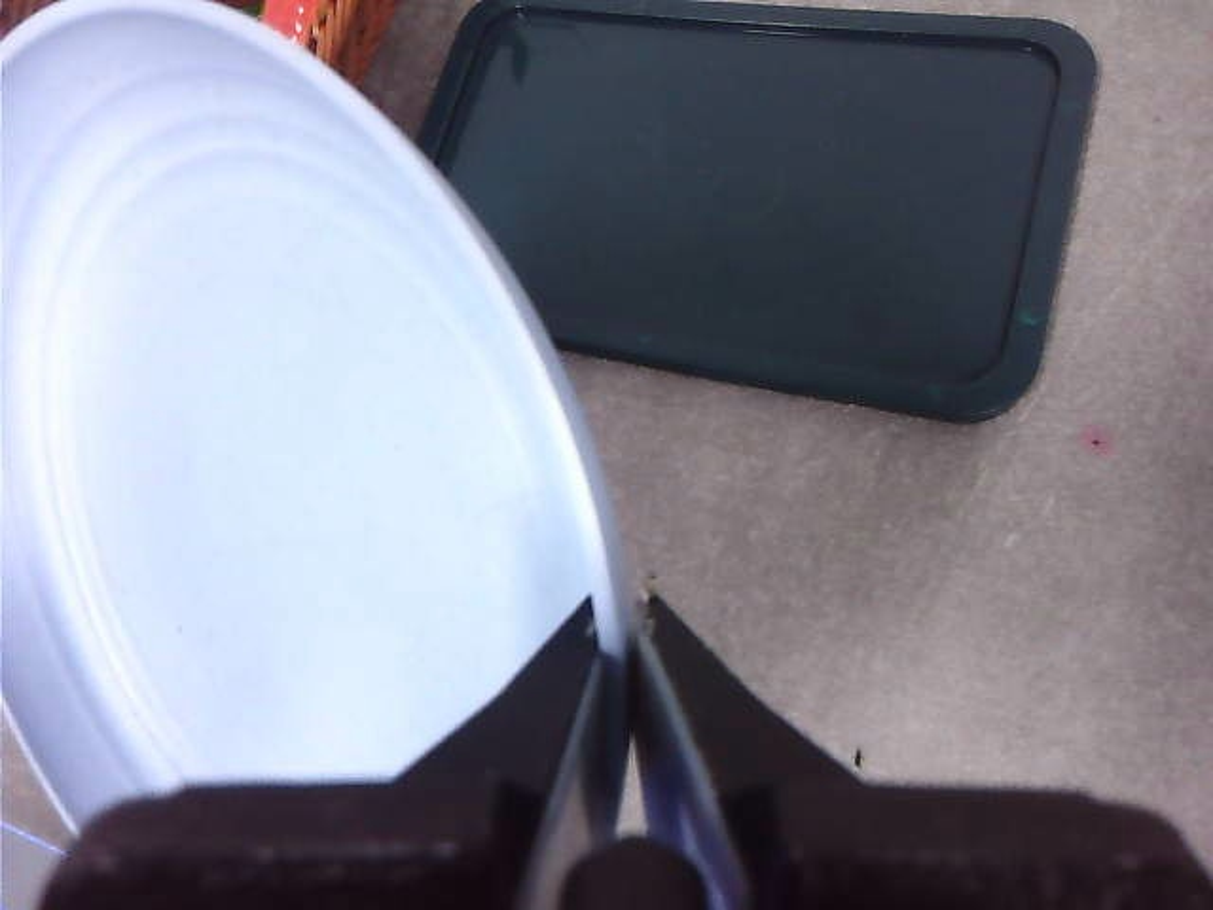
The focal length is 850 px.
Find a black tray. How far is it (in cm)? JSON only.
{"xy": [793, 200], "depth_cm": 33.8}
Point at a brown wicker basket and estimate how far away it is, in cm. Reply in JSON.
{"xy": [347, 29], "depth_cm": 34.5}
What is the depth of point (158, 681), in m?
0.204
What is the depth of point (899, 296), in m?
0.318
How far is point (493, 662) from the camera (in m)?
0.157
